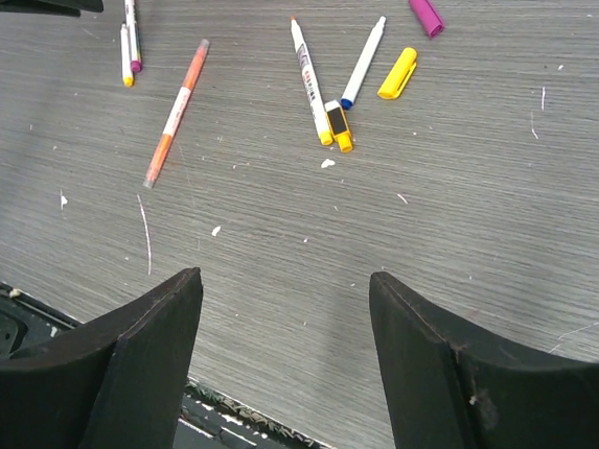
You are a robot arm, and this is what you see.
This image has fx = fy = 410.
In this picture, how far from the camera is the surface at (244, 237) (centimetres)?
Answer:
32.9
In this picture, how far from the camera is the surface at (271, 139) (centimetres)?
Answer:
34.5
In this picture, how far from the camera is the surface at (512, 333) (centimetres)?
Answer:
24.8
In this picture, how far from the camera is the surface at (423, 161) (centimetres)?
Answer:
29.6
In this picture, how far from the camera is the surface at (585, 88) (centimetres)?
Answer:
27.2
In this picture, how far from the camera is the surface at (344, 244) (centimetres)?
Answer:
30.0
